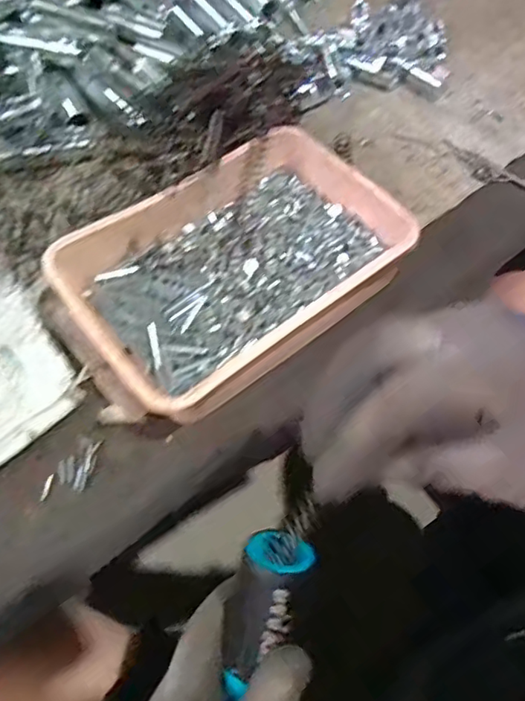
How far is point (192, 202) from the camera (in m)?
0.335
